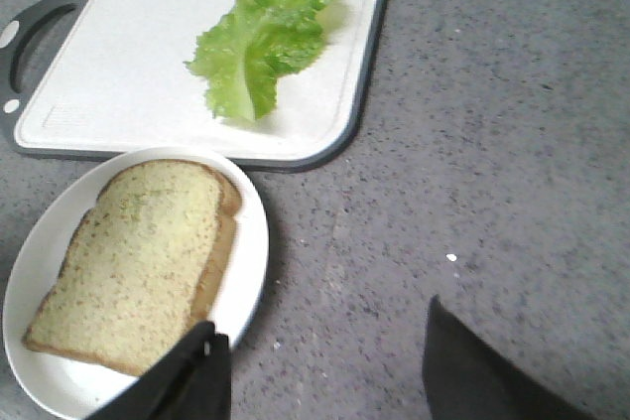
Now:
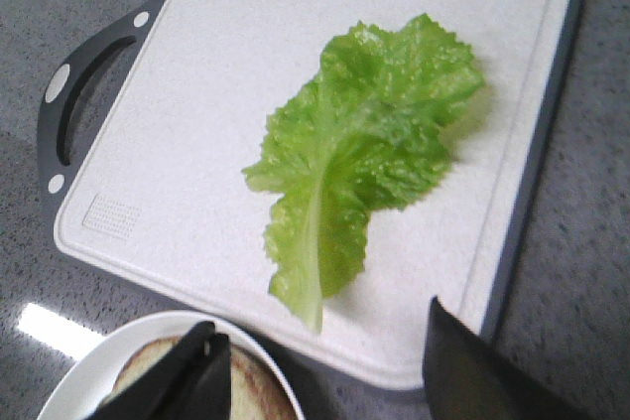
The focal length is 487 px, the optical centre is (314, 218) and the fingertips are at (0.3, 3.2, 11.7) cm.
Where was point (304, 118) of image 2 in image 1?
[224, 33]
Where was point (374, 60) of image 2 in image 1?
out of view
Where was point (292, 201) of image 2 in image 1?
[222, 72]
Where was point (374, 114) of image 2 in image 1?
[275, 14]
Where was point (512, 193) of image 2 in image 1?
[361, 54]
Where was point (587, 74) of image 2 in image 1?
out of view
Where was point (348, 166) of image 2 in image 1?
[260, 52]
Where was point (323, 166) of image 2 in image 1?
[244, 48]
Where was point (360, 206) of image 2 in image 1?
[270, 71]
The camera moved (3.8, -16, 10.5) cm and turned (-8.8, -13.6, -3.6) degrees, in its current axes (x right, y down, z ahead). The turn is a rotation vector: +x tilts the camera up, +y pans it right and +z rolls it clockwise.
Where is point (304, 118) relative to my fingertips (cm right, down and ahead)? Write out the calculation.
Match in image 1: (224, 33)
Lens distortion: small
Corrected for the turn = (224, 33) rotated by (8.8, 13.6, 3.6) degrees = (353, -58)
Shift in y = -58 - 118 = -176 px
Pixels from centre = -58 - 218 = -276 px
Depth = (focal length · move down - pixels from centre · move ahead) / shift = (487 · (-16) - (-276) · 10.5) / (-176) = (-7792 - (-2898)) / (-176) = -4894 / (-176) = 27.8 cm
Right of the camera = (x - centre x) · depth / focal length = (304 - 314) · 27.8 / 487 = -0.6 cm
Down from the camera = (y - centre y) · depth / focal length = (118 - 218) · 27.8 / 487 = -5.7 cm
From the fingertips = (right, down, depth) - fingertips = (-0.6, -5.7, 27.8) - (0.3, 3.2, 11.7) = (-0.9, -8.9, 16.1) cm
Between the fingers? no
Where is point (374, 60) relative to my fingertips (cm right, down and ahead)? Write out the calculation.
Match in image 1: out of view, so can't triangulate
Depth by eye ≈ 26.5 cm
Right of the camera = (x - centre x) · depth / focal length = (374 - 314) · 26.5 / 487 = 3.3 cm
Down from the camera = (y - centre y) · depth / focal length = (60 - 218) · 26.5 / 487 = -8.6 cm
From the fingertips = (right, down, depth) - fingertips = (3.3, -8.6, 26.5) - (0.3, 3.2, 11.7) = (3.0, -11.8, 14.8) cm
Between the fingers? no
